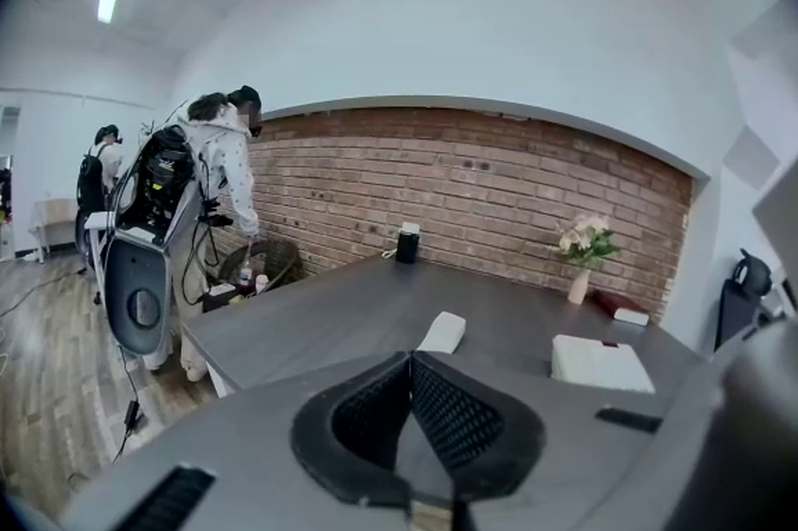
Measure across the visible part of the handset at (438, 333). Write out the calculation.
Physical size ≈ 5.5 cm
Opposite edges: (428, 327), (458, 345)
Size in pixels = √((458 − 428)² + (345 − 327)²) = 35 px
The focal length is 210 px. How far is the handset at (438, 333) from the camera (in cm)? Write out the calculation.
Distance = focal length × physical size ÷ size in pixels = 210 × 5.5 ÷ 35 = 33.0 cm
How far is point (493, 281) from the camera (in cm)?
77.0
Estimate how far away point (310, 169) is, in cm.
107.3
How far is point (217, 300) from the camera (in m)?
0.822
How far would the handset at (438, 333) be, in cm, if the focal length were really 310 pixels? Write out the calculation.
Distance = focal length × physical size ÷ size in pixels = 310 × 5.5 ÷ 35 = 48.7 cm
